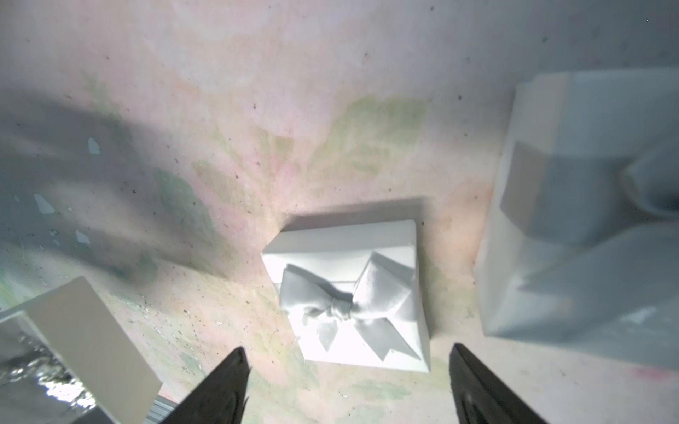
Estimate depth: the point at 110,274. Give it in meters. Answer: Around 0.209 m.
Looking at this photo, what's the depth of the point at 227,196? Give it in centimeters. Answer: 13.5 cm or so.
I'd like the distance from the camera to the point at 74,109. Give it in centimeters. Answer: Maybe 13.9 cm.
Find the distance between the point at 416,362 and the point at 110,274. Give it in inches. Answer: The distance is about 10.1 in.
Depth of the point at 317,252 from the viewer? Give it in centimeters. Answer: Somewhere near 11.1 cm.
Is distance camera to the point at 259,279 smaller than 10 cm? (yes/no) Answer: no
